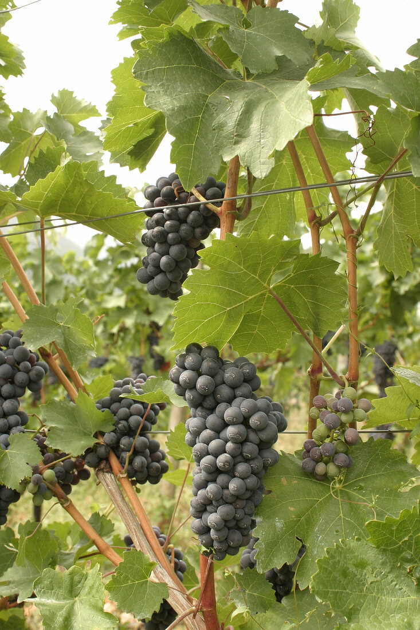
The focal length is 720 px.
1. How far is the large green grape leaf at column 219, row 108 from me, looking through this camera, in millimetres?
That's 538 mm.
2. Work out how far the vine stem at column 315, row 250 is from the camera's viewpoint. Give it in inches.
Approximately 23.7 in.
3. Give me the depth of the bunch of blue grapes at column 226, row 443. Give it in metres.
That's 0.535 m.
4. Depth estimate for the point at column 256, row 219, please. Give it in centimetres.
It's about 72.4 cm away.
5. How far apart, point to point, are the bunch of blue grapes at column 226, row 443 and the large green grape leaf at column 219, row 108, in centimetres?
Around 24.9 cm, point to point.
